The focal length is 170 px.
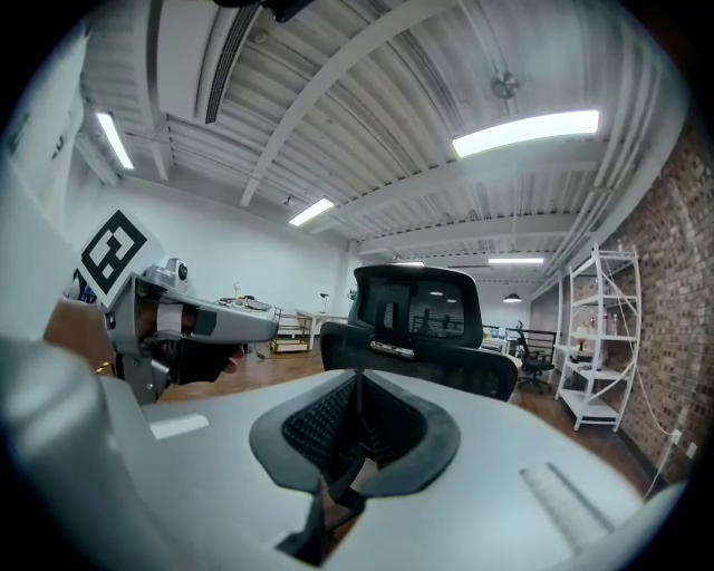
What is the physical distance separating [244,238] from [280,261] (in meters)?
0.932

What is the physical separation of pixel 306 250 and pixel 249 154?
96.26 inches

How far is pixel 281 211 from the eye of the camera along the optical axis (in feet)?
11.623

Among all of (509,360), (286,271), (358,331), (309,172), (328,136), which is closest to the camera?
(509,360)

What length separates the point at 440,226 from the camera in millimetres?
3406

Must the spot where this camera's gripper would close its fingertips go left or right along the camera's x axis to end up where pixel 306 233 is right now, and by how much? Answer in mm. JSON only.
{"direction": "left", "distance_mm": 1291}

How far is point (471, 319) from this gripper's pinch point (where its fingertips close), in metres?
0.314

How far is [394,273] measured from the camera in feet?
1.128

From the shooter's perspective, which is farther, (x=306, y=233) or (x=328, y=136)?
(x=306, y=233)

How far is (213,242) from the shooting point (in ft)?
8.761

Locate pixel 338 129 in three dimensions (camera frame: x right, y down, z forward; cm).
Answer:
(-23.2, -184.2, 158.8)

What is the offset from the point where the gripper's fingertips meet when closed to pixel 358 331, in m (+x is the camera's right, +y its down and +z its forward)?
(0.008, 0.062, 0.297)

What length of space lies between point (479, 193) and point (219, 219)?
4.716 metres

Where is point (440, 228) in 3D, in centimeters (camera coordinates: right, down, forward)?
(180.3, -124.7, 340.5)

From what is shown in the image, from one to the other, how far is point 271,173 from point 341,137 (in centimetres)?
148.3

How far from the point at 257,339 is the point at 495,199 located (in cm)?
340.6

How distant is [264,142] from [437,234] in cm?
359.4

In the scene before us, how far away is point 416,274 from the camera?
323 millimetres

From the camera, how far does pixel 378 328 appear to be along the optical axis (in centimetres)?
33.5

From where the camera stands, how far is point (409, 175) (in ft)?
7.122

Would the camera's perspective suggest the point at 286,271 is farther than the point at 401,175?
Yes

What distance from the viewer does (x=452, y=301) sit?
1.034 ft

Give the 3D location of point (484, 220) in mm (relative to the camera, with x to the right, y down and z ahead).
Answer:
(2486, -1267, 2750)

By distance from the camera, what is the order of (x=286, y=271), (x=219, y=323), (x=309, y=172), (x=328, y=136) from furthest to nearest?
(x=286, y=271) → (x=309, y=172) → (x=328, y=136) → (x=219, y=323)

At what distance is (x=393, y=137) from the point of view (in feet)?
5.271

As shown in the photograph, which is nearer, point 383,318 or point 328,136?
point 383,318

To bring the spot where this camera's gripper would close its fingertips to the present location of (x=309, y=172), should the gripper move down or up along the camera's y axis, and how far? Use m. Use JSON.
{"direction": "up", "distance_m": 1.875}
